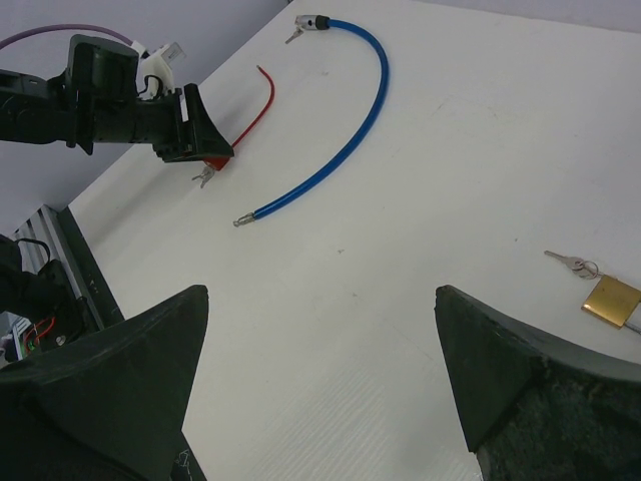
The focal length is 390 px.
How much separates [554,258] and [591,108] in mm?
196

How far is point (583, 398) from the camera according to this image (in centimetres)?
6.4

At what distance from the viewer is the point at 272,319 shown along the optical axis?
454 mm

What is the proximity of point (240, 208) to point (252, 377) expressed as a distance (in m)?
0.248

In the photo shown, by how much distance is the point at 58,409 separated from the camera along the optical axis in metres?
0.065

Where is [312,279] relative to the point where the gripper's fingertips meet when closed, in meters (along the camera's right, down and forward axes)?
(-0.012, 0.021, 0.313)

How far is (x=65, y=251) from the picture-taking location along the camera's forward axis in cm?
68.9

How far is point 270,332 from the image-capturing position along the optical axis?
0.447m

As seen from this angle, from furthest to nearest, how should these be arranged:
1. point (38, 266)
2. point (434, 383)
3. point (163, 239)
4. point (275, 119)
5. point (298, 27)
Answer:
point (298, 27) → point (38, 266) → point (275, 119) → point (163, 239) → point (434, 383)

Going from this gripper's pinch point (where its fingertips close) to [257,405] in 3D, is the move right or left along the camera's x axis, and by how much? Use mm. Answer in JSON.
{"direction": "left", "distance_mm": 68}

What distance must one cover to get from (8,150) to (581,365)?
94.5cm

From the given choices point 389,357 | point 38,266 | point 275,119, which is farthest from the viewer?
point 38,266

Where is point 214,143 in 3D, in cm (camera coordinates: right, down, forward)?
(-16.3, -15.1, 58.5)

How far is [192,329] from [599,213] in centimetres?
39.7

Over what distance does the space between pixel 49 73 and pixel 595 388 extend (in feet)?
2.999

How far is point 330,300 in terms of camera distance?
0.439 metres

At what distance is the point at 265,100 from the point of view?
0.692 metres

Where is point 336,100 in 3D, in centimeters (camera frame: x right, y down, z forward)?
(1.9, -22.7, 61.6)

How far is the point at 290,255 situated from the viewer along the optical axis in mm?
493

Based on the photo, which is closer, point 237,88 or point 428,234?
point 428,234

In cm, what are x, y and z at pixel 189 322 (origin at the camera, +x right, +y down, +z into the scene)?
(-4.3, 2.5, 12.7)

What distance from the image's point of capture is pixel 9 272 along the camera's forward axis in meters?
0.519

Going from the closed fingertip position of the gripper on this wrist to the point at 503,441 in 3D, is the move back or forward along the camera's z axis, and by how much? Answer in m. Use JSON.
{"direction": "back", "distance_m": 0.056}

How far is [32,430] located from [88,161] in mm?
916

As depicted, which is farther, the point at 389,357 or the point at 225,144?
the point at 225,144

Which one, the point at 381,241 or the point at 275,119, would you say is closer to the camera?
the point at 381,241

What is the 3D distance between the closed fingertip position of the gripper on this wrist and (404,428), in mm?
252
